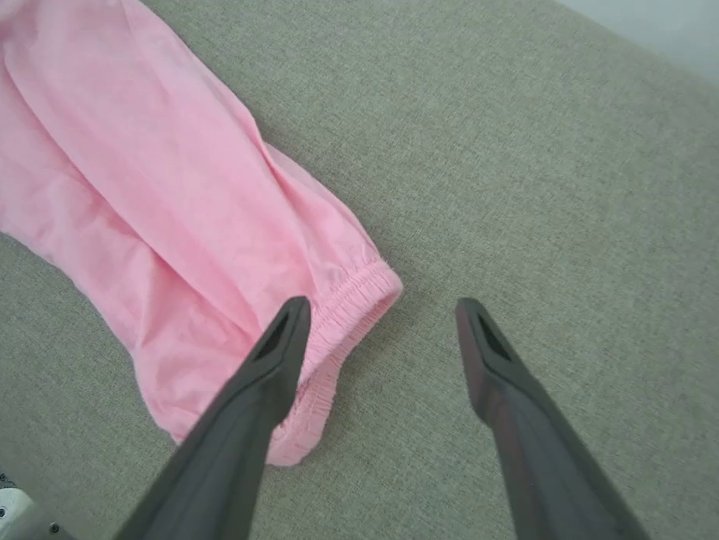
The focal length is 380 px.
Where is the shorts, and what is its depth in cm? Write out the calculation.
Pixel: (146, 198)
Endpoints: (81, 291), (254, 121)
Span in pixels = sqrt((254 - 81)^2 + (291 - 121)^2) = 243 px
Physical span ≈ 13.3 cm
Distance = focal length * physical span / span in pixels = 380 * 13.3 / 243 = 20.8 cm
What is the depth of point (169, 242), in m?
0.20
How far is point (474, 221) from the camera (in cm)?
22.8
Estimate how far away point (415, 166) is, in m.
0.24
